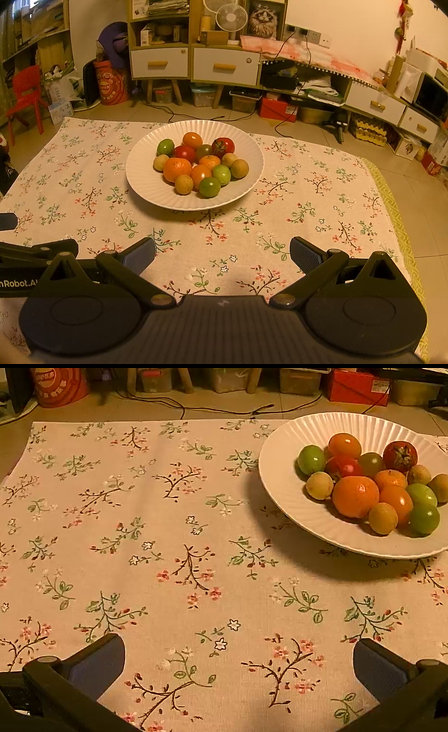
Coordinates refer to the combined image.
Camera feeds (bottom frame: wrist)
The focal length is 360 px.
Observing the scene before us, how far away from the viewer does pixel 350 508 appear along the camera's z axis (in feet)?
0.950

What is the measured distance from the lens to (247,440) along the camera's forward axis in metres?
0.408

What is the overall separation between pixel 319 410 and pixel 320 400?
0.259 ft

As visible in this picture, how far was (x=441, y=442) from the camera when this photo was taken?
40.8cm

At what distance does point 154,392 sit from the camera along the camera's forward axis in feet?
4.091

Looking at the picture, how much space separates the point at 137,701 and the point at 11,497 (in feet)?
0.962

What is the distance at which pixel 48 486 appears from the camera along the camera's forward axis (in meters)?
0.379

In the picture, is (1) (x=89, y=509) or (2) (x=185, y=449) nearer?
(1) (x=89, y=509)

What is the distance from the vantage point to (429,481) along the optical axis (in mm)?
302

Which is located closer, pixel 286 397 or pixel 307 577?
pixel 307 577

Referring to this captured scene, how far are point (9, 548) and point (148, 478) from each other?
165mm

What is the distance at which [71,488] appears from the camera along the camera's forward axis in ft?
1.215

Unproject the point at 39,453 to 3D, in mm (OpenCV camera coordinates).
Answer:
(-247, -130, 421)

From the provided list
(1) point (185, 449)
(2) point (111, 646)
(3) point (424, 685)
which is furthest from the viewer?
(1) point (185, 449)

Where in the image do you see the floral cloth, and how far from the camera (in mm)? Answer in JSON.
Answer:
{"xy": [154, 536], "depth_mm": 315}

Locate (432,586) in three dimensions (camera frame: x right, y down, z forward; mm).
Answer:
(178, 31, 267)

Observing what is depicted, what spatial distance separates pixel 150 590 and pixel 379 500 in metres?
0.211

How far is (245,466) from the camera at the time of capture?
378mm
